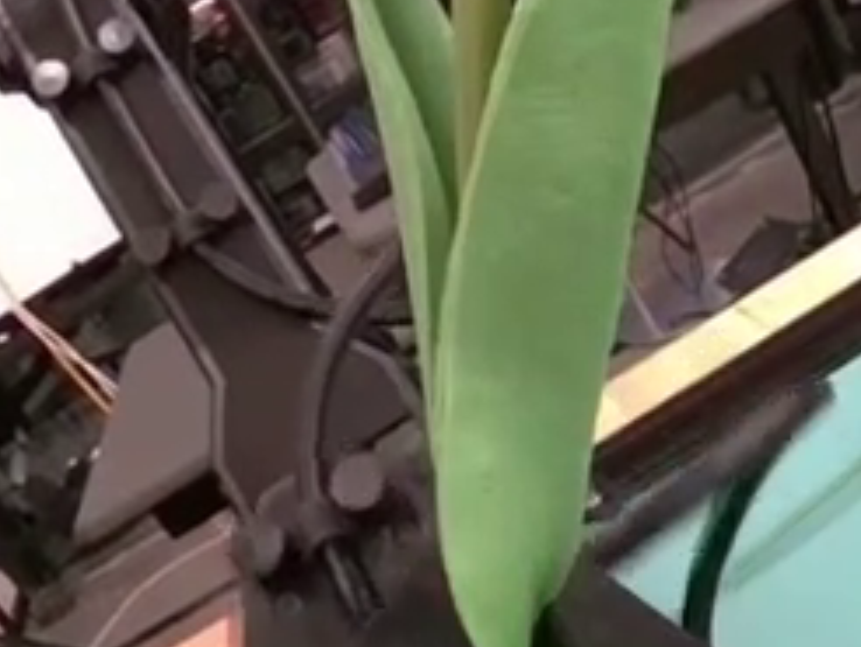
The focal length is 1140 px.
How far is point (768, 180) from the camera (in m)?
3.249
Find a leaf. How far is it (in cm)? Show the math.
Location: (544, 239)
Endpoints: (457, 235), (625, 266)
Span in pixels = √((625 - 457)² + (266 - 235)²) = 171 px
Real span ≈ 1.4 cm
Distance from the camera = focal length × real span / span in pixels = 1140 × 1.4 / 171 = 9.3 cm
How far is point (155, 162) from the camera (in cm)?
33.7
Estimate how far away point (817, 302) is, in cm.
69.6
